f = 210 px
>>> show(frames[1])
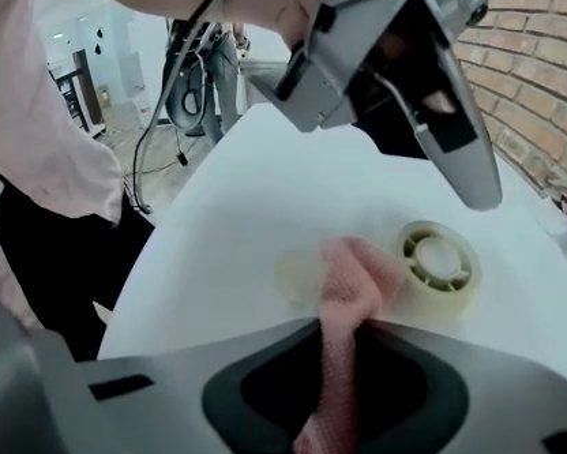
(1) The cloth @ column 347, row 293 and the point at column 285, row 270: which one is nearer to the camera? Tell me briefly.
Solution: The cloth @ column 347, row 293 is the nearer one.
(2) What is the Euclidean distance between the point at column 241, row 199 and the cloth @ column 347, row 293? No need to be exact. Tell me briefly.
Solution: Approximately 15 cm.
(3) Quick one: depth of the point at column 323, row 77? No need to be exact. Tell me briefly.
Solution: Its depth is about 9 cm.
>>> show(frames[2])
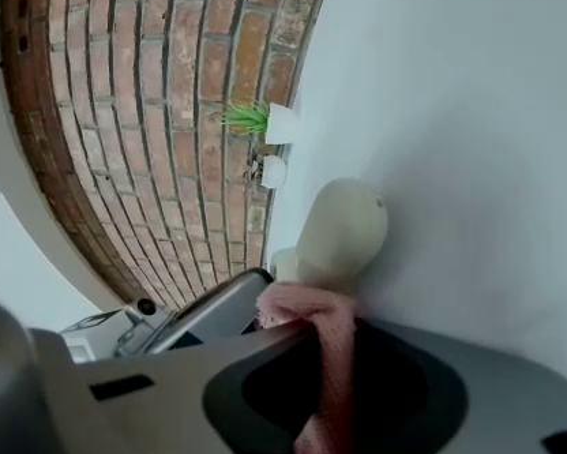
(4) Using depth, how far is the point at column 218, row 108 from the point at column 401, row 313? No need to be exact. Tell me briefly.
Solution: My estimate is 44 cm.
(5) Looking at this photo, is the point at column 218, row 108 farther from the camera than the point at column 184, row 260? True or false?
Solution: False.
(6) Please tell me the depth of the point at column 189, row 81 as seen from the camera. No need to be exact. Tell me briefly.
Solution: Around 33 cm.
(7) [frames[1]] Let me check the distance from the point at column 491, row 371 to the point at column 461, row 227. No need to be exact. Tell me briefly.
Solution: The distance is about 15 cm.
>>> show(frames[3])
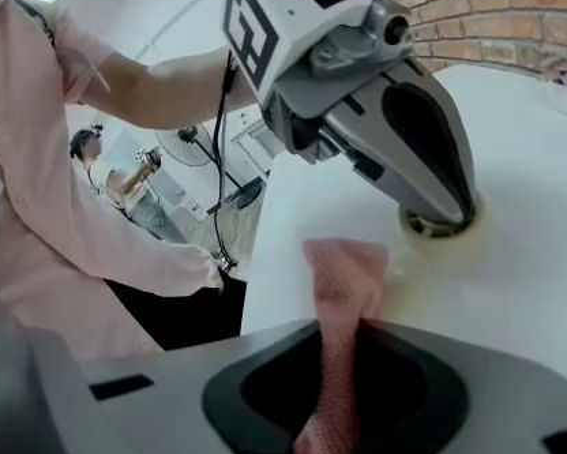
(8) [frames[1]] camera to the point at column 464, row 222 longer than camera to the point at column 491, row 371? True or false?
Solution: True.
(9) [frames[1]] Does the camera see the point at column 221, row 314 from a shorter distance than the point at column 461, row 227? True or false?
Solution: True.
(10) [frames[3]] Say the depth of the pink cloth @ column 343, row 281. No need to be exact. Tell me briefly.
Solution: I'd say 12 cm.
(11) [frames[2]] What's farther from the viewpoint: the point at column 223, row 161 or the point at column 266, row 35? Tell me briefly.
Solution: I think the point at column 223, row 161.
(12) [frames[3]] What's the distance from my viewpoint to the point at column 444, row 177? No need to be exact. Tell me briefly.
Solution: About 9 cm.
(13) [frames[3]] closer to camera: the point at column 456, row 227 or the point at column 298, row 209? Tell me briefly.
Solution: The point at column 456, row 227 sits closer.
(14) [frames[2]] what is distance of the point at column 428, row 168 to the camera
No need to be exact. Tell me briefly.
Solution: Estimated at 6 cm.
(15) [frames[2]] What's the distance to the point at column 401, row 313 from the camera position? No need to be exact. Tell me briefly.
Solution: It's 8 cm away.
